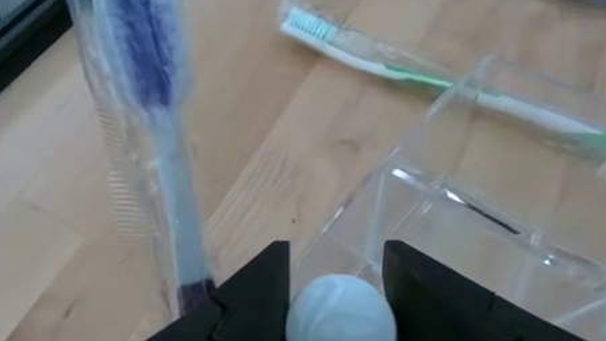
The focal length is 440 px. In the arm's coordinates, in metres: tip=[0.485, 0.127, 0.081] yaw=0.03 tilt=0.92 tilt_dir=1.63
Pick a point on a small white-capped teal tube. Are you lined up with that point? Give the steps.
Small white-capped teal tube: at (344, 328)
Going straight down, the gripper lands at: (328, 334)
Gap right in the picture ~ 0.000 m
Gap up in the picture ~ -0.022 m
Picture right, in the arm's axes = (cos(yaw), sin(yaw)) = (cos(0.03), sin(0.03)) = (1.000, 0.030)
Picture up, in the arm's axes = (-sin(yaw), cos(yaw)) = (-0.030, 1.000)
Move = gap right * picture right + gap up * picture up = 0.000 * (1.000, 0.030) + (-0.022) * (-0.030, 1.000) = (0.001, -0.022) m
New position = tip + move = (0.485, 0.127) + (0.001, -0.022) = (0.486, 0.105) m
Length of the move = sqrt(0.001**2 + (-0.022)**2) = 0.022 m
Lined up (within 0.02 m)? 0.022 >= 0.02, so no
